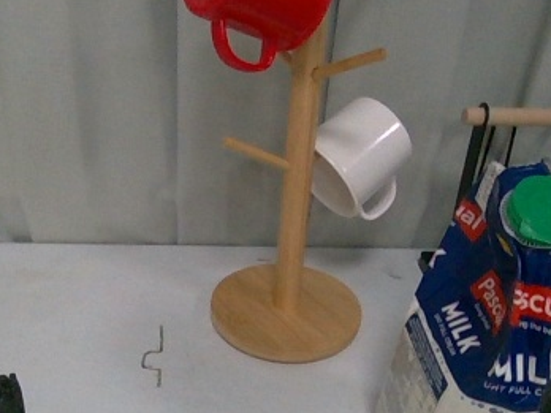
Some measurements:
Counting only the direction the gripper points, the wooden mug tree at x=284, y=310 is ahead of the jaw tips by 344 mm.
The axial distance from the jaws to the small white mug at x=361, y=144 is 354 mm.
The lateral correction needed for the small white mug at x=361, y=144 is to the right.
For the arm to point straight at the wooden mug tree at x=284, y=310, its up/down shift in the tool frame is 233 mm down.
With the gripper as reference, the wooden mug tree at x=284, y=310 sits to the right.
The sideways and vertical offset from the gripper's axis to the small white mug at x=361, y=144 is 100 mm right and 93 mm down.
